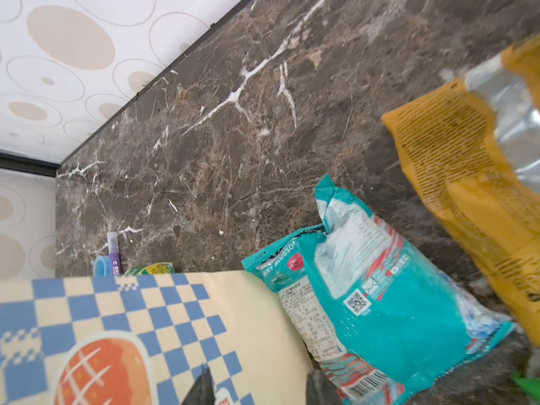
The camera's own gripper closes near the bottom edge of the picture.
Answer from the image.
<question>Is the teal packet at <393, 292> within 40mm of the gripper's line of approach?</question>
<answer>No.</answer>
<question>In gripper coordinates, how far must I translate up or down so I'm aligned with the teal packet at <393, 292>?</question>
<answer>Shift 22mm down.</answer>
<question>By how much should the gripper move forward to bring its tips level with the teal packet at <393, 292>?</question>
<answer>Roughly 73mm ahead of the tips.</answer>
